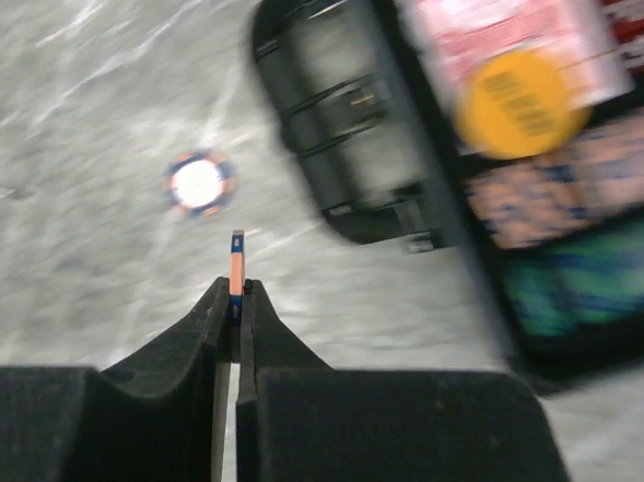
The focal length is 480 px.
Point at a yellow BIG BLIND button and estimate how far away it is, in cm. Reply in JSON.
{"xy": [518, 115], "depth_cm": 21.2}
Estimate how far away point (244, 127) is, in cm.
27.8
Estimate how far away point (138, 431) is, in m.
0.042
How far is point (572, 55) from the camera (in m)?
0.209
